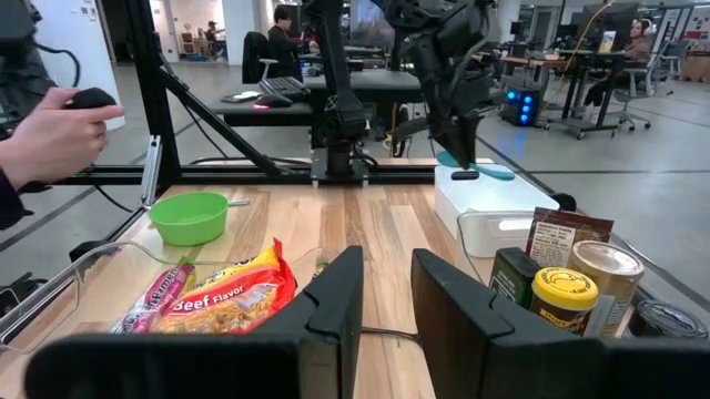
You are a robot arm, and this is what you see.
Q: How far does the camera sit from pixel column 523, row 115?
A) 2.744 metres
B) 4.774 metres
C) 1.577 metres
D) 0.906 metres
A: B
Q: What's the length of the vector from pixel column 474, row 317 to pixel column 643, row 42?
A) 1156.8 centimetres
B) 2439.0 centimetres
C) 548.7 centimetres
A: C
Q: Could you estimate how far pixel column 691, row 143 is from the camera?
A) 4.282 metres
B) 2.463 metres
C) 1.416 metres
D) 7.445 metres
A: A
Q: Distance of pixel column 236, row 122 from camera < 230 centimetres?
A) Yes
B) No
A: A
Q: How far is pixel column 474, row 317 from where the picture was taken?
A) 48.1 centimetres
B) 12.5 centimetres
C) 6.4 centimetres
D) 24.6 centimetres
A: C
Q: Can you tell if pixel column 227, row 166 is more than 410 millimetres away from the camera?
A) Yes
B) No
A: A
